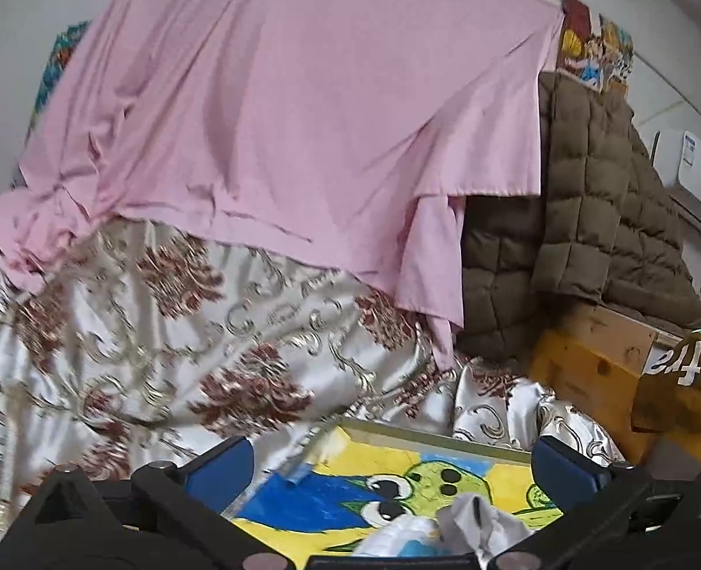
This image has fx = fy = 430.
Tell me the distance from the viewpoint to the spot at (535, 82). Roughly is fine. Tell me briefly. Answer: Maybe 791 mm.
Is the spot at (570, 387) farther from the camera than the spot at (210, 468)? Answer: Yes.
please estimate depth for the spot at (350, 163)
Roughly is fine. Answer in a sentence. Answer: That's 1053 mm.
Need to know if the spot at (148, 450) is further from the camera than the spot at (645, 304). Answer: No.
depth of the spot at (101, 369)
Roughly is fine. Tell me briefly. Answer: Looks like 463 mm.
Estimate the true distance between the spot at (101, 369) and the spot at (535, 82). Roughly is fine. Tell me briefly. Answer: Approximately 932 mm.
